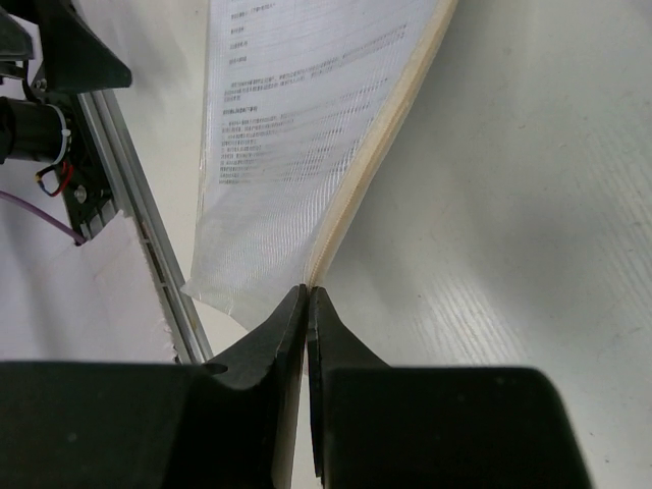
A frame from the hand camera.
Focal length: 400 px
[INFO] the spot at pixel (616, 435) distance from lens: 19 centimetres
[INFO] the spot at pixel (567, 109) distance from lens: 20 centimetres
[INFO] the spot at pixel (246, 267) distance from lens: 31 centimetres
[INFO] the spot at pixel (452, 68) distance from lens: 22 centimetres
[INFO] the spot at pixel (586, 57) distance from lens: 19 centimetres
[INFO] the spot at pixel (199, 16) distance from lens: 33 centimetres
